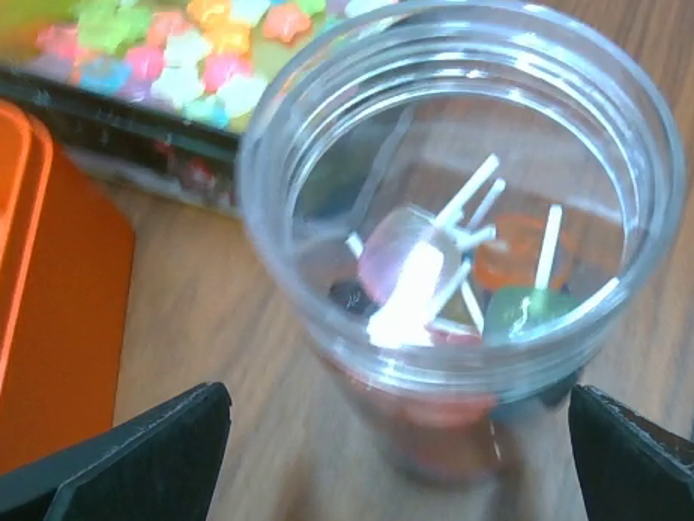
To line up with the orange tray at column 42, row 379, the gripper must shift left.
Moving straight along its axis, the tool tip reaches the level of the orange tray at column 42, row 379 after 0.015 meters.
